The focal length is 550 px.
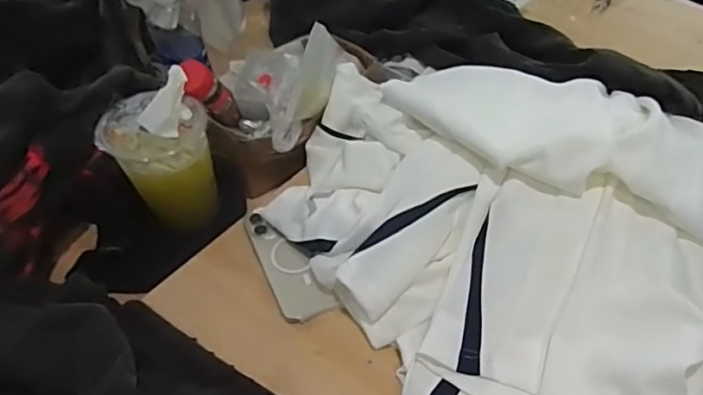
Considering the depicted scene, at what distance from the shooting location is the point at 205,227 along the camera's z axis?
76.0 cm

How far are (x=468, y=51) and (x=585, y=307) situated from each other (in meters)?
0.43

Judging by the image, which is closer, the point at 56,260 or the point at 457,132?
the point at 457,132

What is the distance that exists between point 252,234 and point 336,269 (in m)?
0.14

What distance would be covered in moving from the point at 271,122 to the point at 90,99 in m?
0.23

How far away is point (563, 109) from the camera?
590 millimetres

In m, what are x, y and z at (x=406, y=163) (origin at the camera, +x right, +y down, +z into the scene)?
(0.065, -0.038, 0.636)

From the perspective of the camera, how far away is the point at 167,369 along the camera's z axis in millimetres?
530

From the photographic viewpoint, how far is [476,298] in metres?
0.54

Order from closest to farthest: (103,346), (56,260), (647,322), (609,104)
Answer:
(647,322) → (103,346) → (609,104) → (56,260)

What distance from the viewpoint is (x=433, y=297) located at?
55.9cm

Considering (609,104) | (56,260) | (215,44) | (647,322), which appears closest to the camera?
(647,322)

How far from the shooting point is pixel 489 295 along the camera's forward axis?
53.3 cm

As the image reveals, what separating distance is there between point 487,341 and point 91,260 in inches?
18.41

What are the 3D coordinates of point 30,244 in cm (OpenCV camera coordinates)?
(-34.9, 5.5, 65.4)

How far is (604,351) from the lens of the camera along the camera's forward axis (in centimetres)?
47.1

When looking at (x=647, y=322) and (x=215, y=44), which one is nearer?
(x=647, y=322)

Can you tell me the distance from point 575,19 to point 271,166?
1.960 feet

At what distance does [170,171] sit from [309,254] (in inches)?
7.27

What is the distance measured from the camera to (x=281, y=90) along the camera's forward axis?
0.71m

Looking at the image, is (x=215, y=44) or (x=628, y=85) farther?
(x=215, y=44)

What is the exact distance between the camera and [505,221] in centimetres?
55.2

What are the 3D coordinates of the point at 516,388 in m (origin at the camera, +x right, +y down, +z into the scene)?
(0.153, 0.178, 0.482)
